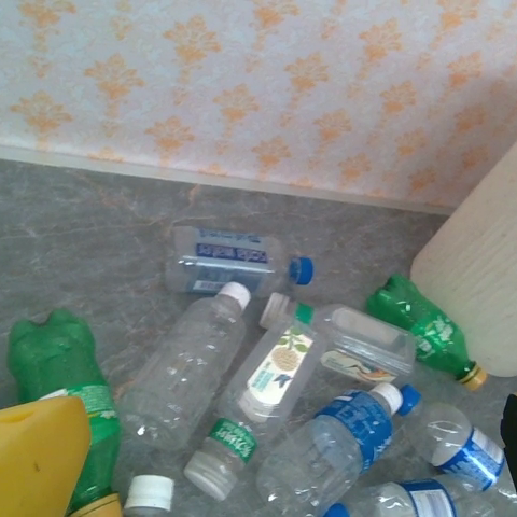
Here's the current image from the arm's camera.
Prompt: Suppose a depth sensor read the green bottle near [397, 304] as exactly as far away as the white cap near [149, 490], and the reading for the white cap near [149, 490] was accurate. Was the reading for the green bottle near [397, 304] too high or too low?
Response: too low

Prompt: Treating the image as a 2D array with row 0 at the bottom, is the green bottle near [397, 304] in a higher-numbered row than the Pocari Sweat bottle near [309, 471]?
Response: yes

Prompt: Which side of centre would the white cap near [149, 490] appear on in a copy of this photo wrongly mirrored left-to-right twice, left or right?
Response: left

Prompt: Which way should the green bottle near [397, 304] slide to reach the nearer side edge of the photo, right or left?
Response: right

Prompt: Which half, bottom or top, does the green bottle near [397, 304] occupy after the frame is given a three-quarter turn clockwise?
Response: top

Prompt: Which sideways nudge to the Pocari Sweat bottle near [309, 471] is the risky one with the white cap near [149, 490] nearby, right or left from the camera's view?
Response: left

